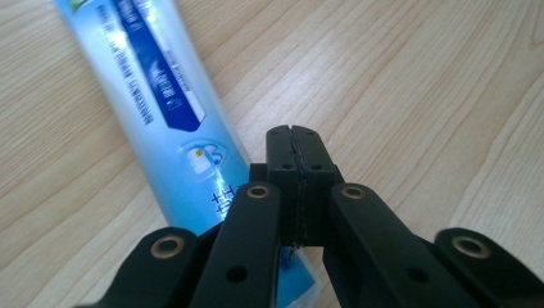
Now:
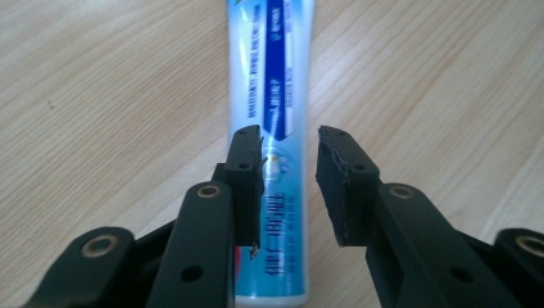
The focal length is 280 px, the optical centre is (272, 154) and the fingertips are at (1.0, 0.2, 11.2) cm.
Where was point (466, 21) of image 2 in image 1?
[408, 13]
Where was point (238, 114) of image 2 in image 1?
[132, 127]
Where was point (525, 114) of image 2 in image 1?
[476, 114]
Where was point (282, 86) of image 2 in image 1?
[169, 72]
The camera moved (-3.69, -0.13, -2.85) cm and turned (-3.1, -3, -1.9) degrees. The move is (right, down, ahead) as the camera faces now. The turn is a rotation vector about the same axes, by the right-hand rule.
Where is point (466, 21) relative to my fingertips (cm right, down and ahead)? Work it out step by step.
In image 1: (408, 13)
Lens distortion: small
Corrected for the turn = (408, 13) rotated by (3.1, 3, 1.9) degrees = (436, -6)
Disparity in x = 436 − 466 = -30 px
Pixels from centre = 436 − 272 = 164 px
Depth = (focal length × move right − pixels from centre × move ahead) / disparity = (280 × (-3.69) − 164 × (-2.85)) / (-30) = (-1033.2 − (-467.4)) / (-30) = -565.8 / (-30) = 18.9 cm
Right of the camera ≈ 13.3 cm
Down from the camera ≈ -9.1 cm
From the fingertips = (right, down, depth) − fingertips = (13.3, -9.1, 18.9) − (1.0, 0.2, 11.2) = (12.3, -9.3, 7.7) cm
Between the fingers? no
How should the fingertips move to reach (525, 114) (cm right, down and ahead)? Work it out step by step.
In image 1: (476, 114)
Lens distortion: small
Corrected for the turn = (476, 114) rotated by (3.1, 3, 1.9) degrees = (503, 104)
Disparity in x = 503 − 525 = -22 px
Pixels from centre = 503 − 272 = 231 px
Depth = (focal length × move right − pixels from centre × move ahead) / disparity = (280 × (-3.69) − 231 × (-2.85)) / (-22) = (-1033.2 − (-658.35)) / (-22) = -374.85 / (-22) = 17.0 cm
Right of the camera ≈ 15.6 cm
Down from the camera ≈ -2.4 cm
From the fingertips = (right, down, depth) − fingertips = (15.6, -2.4, 17.0) − (1.0, 0.2, 11.2) = (14.6, -2.6, 5.8) cm
Between the fingers? no
